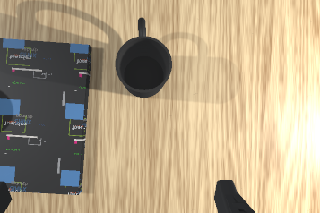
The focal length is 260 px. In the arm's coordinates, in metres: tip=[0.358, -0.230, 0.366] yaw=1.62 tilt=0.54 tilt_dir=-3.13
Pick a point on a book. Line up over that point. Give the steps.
Book: pixel (33, 115)
Spot straight below the gripper: (134, 137)
Error right in the image ≈ -0.149 m
Error up in the image ≈ 0.034 m
Image right, in the arm's axes = (cos(yaw), sin(yaw)) = (cos(1.62), sin(1.62)) = (-0.049, 0.999)
Image up, in the arm's axes = (-sin(yaw), cos(yaw)) = (-0.999, -0.049)
Move = error right · image right + error up · image up = -0.149 · (-0.049, 0.999) + 0.034 · (-0.999, -0.049) = (-0.027, -0.151) m
New position = tip + move = (0.358, -0.230) + (-0.027, -0.151) = (0.331, -0.381) m
Distance to move = √((-0.027)² + (-0.151)²) = 0.153 m
Lined up before moving (within 0.02 m)? 0.153 ≥ 0.02, so no
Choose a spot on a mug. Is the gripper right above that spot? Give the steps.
Mug: pixel (143, 64)
Spot straight below the gripper: (134, 137)
Error right in the image ≈ 0.015 m
Error up in the image ≈ 0.115 m
Image right, in the arm's axes = (cos(yaw), sin(yaw)) = (cos(1.62), sin(1.62)) = (-0.049, 0.999)
Image up, in the arm's axes = (-sin(yaw), cos(yaw)) = (-0.999, -0.049)
Move = error right · image right + error up · image up = 0.015 · (-0.049, 0.999) + 0.115 · (-0.999, -0.049) = (-0.116, 0.009) m
New position = tip + move = (0.358, -0.230) + (-0.116, 0.009) = (0.242, -0.221) m
Distance to move = √((-0.116)² + 0.009²) = 0.116 m
Lined up (within 0.02 m)? 0.116 ≥ 0.02, so no
